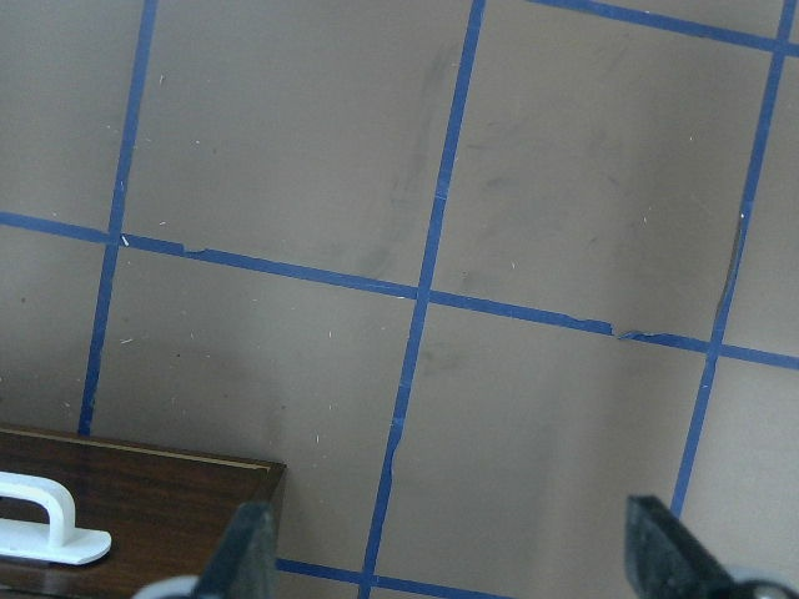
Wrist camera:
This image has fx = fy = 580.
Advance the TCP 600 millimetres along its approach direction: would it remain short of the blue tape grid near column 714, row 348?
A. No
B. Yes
A
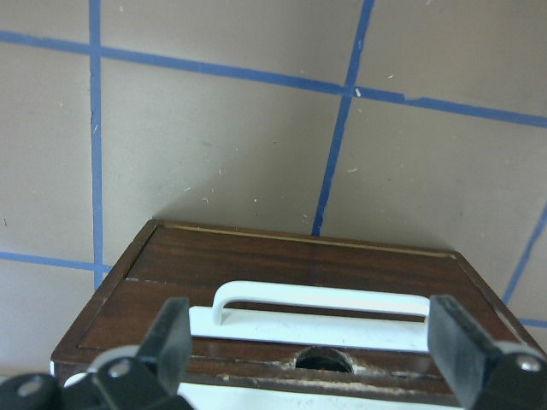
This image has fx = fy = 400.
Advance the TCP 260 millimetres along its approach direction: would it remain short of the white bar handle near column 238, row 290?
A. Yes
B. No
B
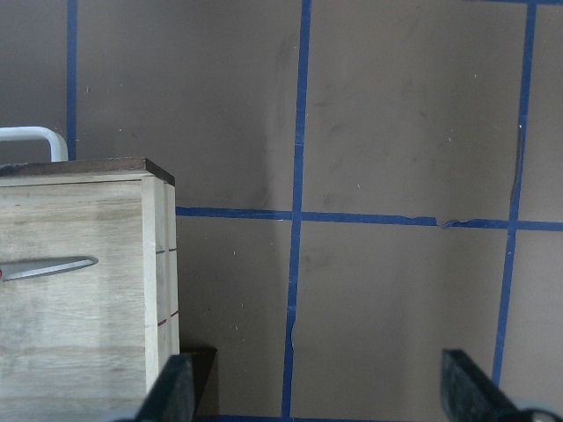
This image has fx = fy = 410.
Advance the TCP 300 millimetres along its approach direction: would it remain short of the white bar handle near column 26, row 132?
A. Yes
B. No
B
